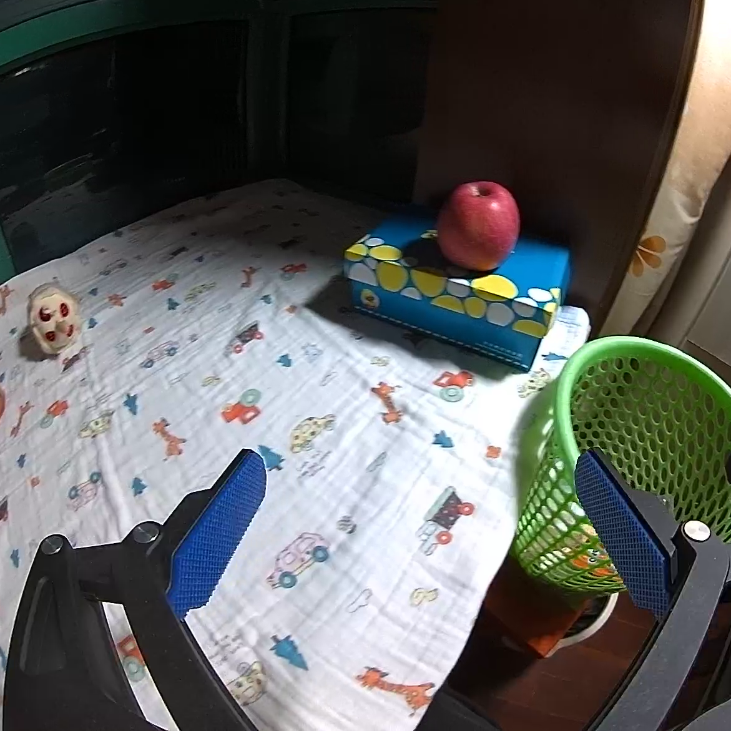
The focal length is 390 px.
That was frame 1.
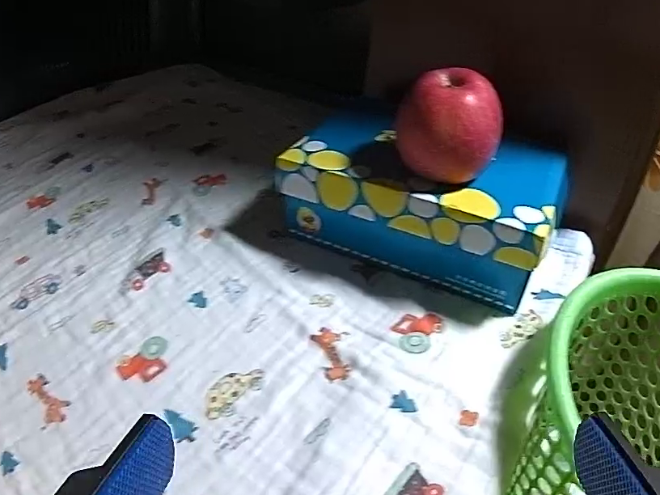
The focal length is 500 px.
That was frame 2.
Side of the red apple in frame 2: right.
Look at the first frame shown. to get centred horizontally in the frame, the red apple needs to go left.
